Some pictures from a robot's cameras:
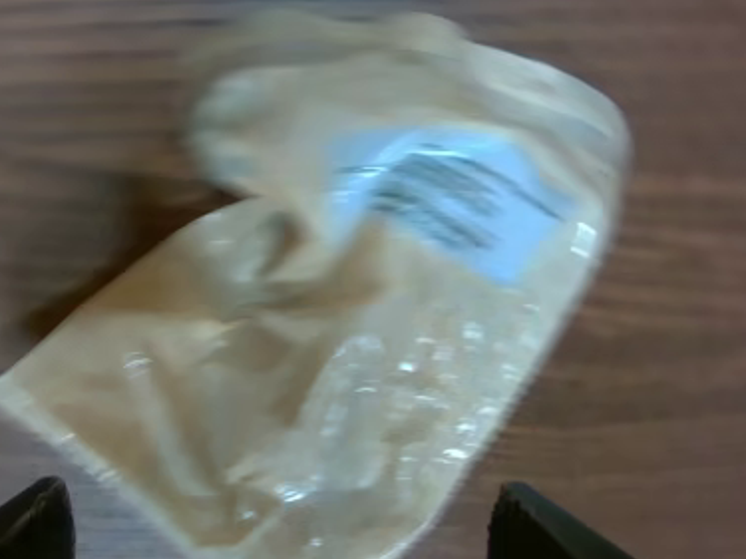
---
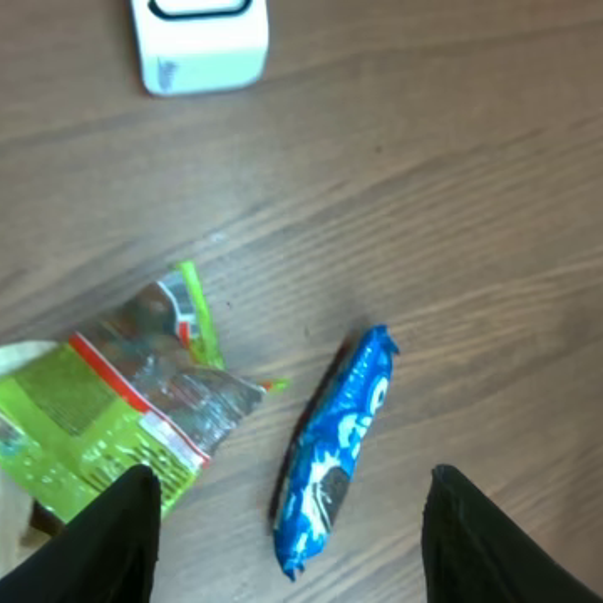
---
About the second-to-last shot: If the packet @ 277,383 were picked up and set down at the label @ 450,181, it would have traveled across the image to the right.
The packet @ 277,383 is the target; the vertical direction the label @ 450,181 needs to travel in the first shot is down.
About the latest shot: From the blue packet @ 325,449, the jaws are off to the left as seen in the photo.
